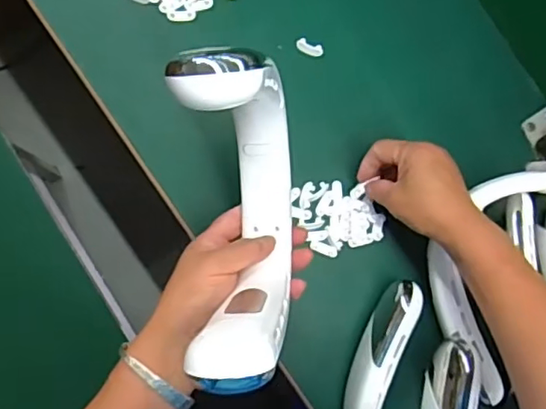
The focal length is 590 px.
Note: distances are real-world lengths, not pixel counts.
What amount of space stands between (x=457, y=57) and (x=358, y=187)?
15.8 cm

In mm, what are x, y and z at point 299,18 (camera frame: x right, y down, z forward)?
(27, -189, 602)

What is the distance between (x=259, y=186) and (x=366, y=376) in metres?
0.21

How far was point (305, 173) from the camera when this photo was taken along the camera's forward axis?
1.988 feet

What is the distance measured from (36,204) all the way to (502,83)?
62.5 cm

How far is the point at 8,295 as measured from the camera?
83.0 cm

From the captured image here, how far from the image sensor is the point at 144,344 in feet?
1.37

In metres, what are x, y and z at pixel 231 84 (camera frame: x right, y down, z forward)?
(-0.021, -0.062, 0.303)

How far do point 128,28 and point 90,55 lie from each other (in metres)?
0.05

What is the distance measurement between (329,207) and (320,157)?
0.170 feet

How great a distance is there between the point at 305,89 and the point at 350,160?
0.09 m

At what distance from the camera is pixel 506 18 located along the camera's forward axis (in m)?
0.81

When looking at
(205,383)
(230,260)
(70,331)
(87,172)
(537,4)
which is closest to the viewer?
(205,383)

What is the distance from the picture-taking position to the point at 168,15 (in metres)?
0.58

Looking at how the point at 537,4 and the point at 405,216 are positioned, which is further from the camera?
the point at 537,4

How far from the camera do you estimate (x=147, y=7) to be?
583 mm

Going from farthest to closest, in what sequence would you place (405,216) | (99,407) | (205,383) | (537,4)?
(537,4) → (405,216) → (99,407) → (205,383)

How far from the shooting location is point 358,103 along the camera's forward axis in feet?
2.00

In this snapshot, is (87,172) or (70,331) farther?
(87,172)

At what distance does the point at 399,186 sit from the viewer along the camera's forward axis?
52.6cm

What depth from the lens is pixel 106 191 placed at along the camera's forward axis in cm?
127.8

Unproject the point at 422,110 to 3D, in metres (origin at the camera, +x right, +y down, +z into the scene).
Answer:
(0.149, -0.094, 0.597)

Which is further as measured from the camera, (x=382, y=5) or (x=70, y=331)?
(x=70, y=331)
